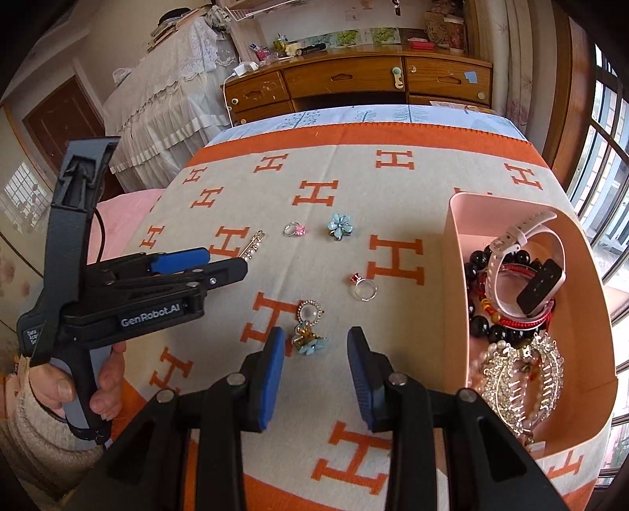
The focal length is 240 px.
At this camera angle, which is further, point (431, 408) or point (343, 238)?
point (343, 238)

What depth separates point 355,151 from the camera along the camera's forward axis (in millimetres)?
283

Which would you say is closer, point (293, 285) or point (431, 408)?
point (431, 408)

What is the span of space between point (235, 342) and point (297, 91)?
1038 mm

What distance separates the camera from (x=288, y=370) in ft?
0.513

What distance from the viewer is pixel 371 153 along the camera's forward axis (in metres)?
0.273

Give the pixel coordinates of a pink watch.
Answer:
(523, 252)

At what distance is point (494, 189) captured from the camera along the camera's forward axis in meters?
0.196

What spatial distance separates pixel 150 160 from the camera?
1231 mm

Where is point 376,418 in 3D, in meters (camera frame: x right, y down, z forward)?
(0.020, 0.047, 0.065)

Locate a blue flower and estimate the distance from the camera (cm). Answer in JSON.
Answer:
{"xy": [309, 326], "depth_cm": 17.0}

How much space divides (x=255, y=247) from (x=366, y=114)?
320 mm

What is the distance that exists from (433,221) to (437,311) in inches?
3.39

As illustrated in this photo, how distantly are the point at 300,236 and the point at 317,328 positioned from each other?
0.303 feet

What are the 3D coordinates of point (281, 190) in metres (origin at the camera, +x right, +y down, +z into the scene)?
(-0.040, -0.096, 0.272)

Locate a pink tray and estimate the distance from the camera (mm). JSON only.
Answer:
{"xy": [456, 275], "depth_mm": 126}

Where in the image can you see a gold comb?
(523, 374)

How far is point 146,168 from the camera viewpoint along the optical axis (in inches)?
51.16

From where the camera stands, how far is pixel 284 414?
0.458 ft

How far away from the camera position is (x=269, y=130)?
40.7cm

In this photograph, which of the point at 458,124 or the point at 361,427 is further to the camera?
the point at 458,124
